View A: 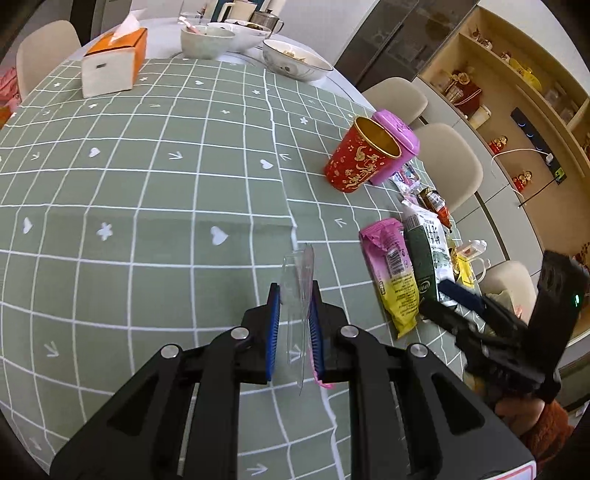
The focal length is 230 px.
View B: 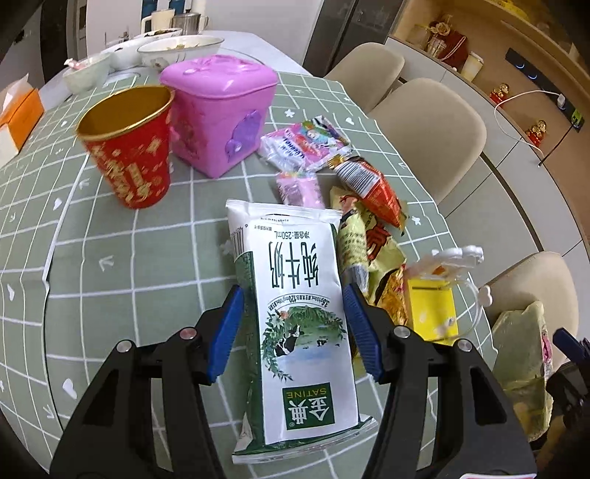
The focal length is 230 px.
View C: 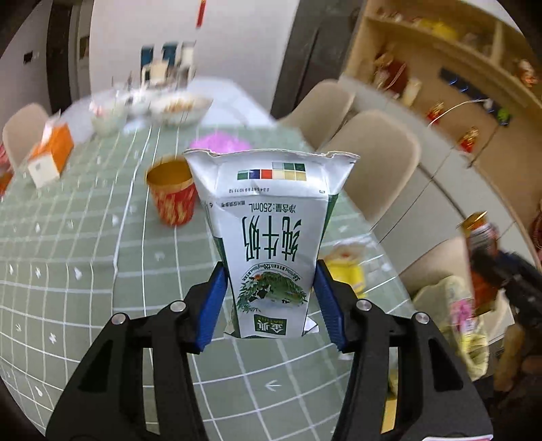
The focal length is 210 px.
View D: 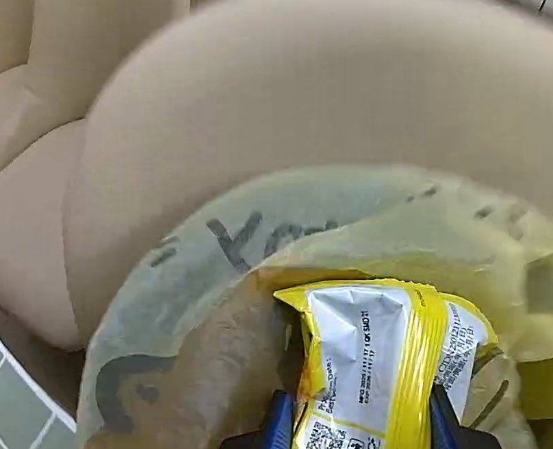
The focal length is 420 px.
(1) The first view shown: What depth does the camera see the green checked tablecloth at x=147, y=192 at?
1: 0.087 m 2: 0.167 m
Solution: 2: 0.167 m
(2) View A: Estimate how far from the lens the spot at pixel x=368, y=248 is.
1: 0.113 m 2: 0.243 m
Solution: 2: 0.243 m
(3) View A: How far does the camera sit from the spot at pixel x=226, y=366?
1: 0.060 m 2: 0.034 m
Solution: 1: 0.060 m
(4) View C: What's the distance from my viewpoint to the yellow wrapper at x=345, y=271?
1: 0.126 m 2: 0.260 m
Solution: 2: 0.260 m
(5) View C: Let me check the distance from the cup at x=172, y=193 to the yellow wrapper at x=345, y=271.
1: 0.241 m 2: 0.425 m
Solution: 1: 0.241 m
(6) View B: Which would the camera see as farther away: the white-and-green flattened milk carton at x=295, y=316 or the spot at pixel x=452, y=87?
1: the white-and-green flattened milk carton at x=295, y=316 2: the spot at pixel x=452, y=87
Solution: 2: the spot at pixel x=452, y=87
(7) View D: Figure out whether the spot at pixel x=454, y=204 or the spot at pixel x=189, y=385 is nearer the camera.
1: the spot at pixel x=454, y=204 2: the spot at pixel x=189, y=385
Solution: 2: the spot at pixel x=189, y=385
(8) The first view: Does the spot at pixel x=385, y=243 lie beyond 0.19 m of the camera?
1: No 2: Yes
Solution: 2: Yes
